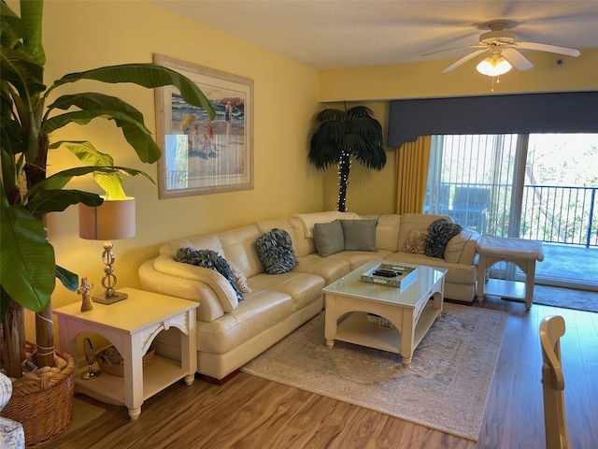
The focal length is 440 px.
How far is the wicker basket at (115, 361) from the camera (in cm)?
291.0
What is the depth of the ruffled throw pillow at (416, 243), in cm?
518.0
